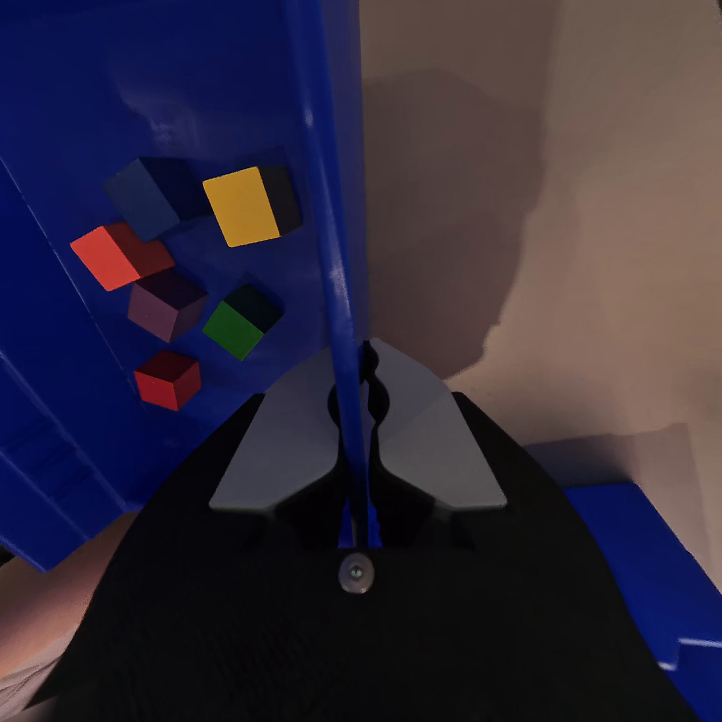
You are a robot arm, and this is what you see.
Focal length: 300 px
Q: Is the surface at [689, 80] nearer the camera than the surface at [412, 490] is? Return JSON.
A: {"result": false}
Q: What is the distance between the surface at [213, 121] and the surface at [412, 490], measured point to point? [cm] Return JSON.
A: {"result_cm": 15.6}
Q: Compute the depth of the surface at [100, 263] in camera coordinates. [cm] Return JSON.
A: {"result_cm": 14.1}
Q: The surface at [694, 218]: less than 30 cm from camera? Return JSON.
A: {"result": true}
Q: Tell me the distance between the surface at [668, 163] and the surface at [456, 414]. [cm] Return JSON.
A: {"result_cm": 15.2}
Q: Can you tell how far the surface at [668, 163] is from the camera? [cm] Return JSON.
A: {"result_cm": 13.2}
